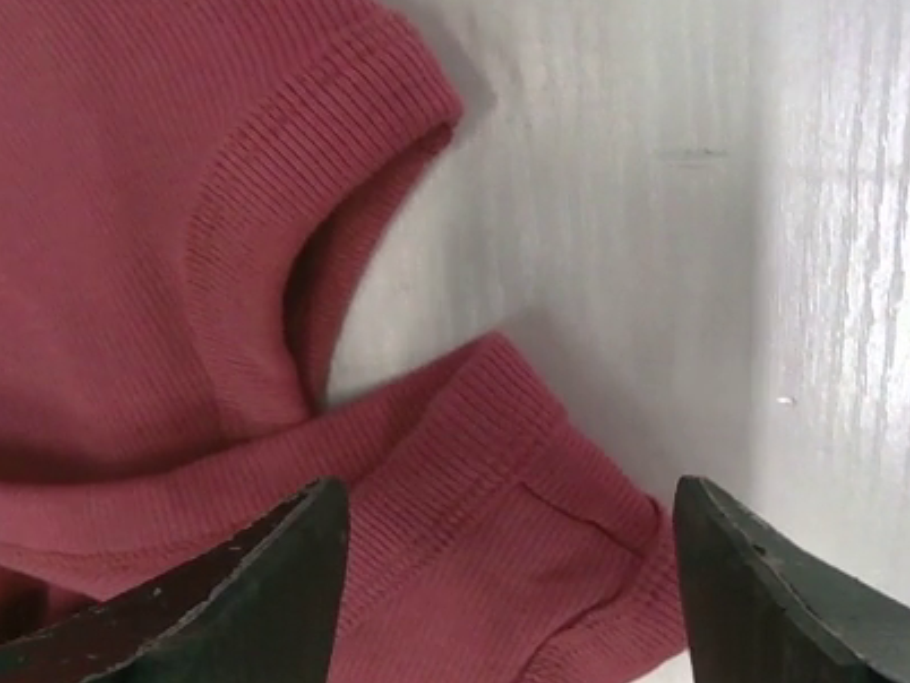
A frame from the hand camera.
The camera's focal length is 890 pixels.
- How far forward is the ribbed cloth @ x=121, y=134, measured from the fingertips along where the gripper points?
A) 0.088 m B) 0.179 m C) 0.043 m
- C
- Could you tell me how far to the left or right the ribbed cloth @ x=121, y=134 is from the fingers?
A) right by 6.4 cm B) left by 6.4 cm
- B
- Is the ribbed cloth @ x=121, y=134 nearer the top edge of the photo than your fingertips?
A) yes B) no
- A
